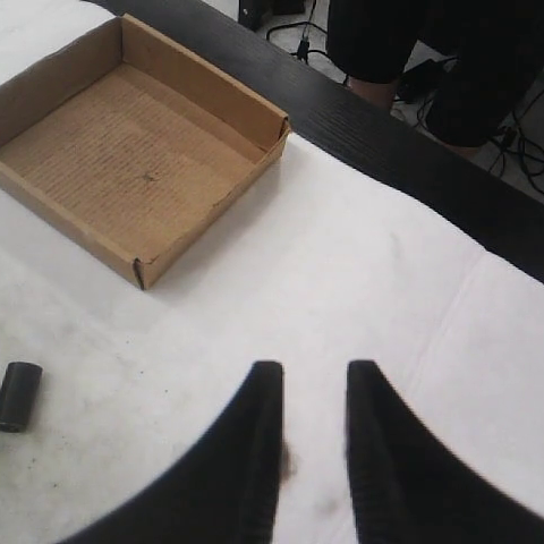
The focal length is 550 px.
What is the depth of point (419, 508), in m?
0.066
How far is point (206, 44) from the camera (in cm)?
47.4
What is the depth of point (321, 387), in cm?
34.1
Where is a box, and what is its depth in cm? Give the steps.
Location: (124, 138)
Edges: (30, 68), (224, 210)
Span in pixels = √((224 − 30)² + (210 − 68)²) = 240 px
Actual span ≈ 16.7 cm
Depth = focal length × actual span / span in pixels = 550 × 16.7 / 240 = 38.3 cm
